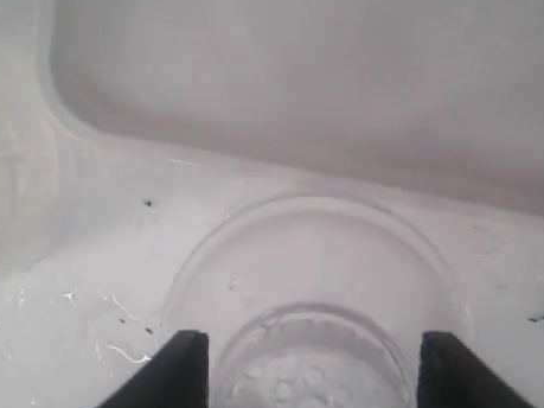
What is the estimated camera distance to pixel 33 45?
0.691ft

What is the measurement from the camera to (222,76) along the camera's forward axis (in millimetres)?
209

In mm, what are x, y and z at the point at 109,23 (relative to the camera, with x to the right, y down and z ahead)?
(-56, -63, 209)

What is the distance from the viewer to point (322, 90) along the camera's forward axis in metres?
0.207

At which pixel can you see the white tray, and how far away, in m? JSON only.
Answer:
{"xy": [340, 68], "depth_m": 0.205}

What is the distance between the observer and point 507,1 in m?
0.196

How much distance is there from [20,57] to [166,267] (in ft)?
0.296

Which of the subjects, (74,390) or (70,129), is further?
(74,390)

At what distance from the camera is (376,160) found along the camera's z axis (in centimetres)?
20.8

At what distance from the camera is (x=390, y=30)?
0.201 m

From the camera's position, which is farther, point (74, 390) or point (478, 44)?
point (74, 390)

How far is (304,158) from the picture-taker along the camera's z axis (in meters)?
0.210

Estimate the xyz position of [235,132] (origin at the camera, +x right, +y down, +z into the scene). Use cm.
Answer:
(-1.3, -2.6, 21.2)

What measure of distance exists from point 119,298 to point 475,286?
13.5 cm

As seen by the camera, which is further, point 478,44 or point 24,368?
point 24,368

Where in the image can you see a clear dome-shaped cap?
[313, 294]

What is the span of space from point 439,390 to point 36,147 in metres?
0.163

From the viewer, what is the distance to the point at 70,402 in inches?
9.40

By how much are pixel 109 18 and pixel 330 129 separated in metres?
0.086
